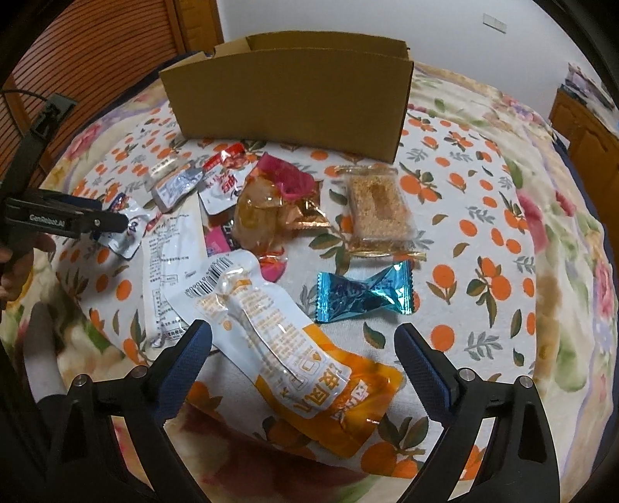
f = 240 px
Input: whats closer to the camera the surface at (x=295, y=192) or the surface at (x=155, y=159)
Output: the surface at (x=295, y=192)
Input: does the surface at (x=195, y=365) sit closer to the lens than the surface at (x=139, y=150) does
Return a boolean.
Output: true
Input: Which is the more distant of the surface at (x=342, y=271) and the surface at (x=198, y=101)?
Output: the surface at (x=198, y=101)
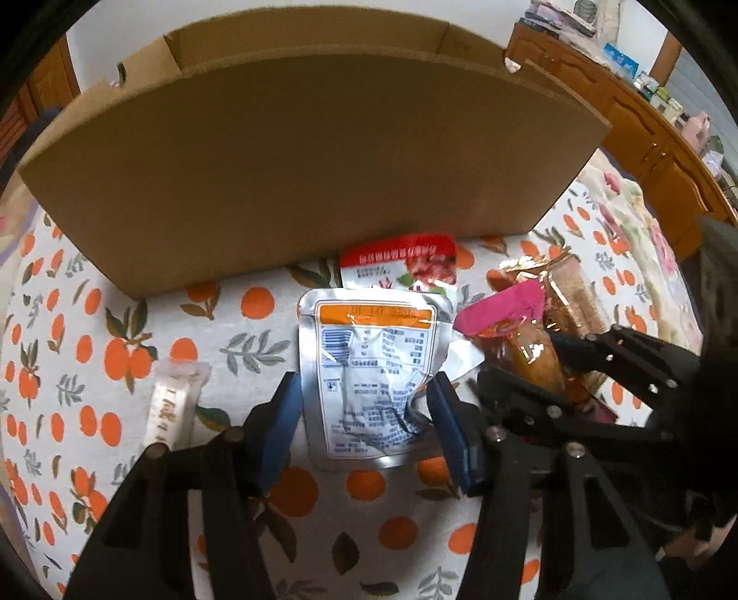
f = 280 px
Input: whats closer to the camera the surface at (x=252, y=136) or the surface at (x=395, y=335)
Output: the surface at (x=252, y=136)
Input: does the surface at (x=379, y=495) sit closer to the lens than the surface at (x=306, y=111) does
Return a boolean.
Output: false
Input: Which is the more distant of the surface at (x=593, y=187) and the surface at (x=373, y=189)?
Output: the surface at (x=593, y=187)
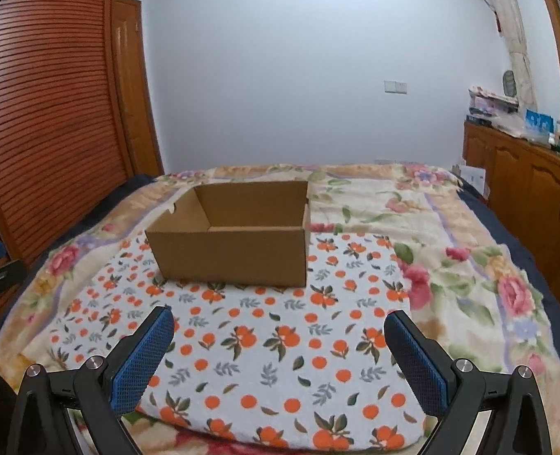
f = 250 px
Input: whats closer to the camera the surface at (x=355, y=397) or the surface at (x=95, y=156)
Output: the surface at (x=355, y=397)
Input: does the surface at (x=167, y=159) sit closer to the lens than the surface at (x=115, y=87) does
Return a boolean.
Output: false
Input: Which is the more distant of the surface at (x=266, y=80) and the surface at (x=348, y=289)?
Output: the surface at (x=266, y=80)
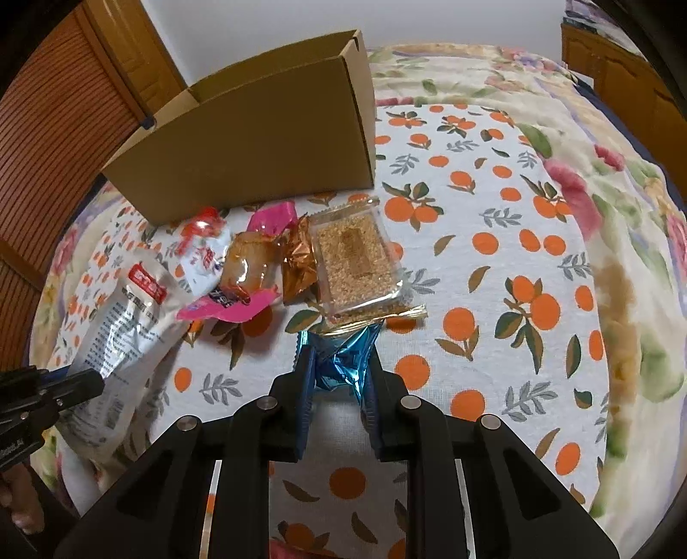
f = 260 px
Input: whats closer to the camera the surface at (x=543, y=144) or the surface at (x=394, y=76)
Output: the surface at (x=543, y=144)
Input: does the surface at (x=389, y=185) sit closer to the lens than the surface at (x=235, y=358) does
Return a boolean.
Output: false
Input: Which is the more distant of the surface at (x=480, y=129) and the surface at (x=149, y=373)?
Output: the surface at (x=480, y=129)
